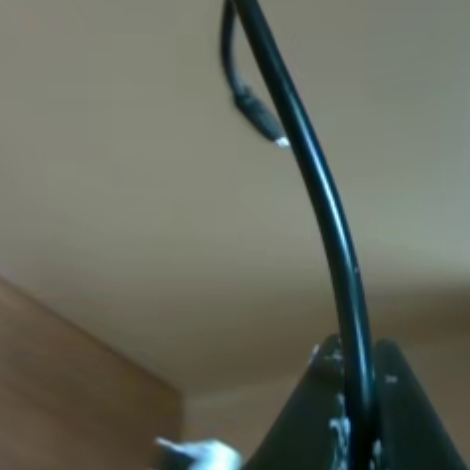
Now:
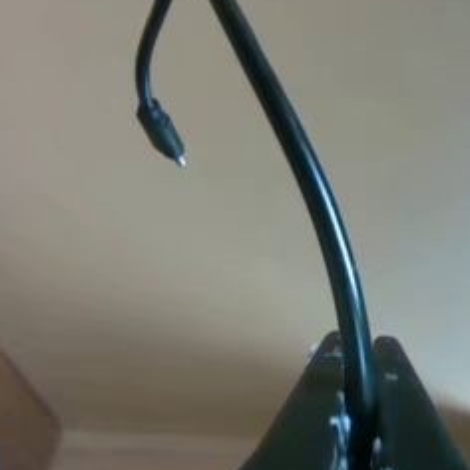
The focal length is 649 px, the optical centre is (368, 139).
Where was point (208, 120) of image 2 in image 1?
[207, 77]
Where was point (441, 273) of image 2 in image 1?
out of view
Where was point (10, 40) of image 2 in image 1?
out of view
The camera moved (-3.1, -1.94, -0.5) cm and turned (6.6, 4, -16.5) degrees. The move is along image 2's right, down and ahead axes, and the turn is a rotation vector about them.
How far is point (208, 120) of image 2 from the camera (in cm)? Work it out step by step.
In image 1: (207, 77)
Lens distortion: small
With the camera's turn undone = (207, 77) rotated by (-6.6, -4, 16.5) degrees = (174, 100)
Disparity in x = 174 - 208 = -34 px
Pixels from centre = 174 - 368 = -194 px
Depth = (focal length × move right - pixels from centre × move ahead) / disparity = (649 × (-3.1) - (-194) × (-0.5)) / (-34) = (-2011.9 - 97) / (-34) = -2108.9 / (-34) = 62.0 cm
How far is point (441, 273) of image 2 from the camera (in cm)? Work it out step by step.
In image 1: out of view, so can't triangulate
Estimated depth ≈ 76.2 cm
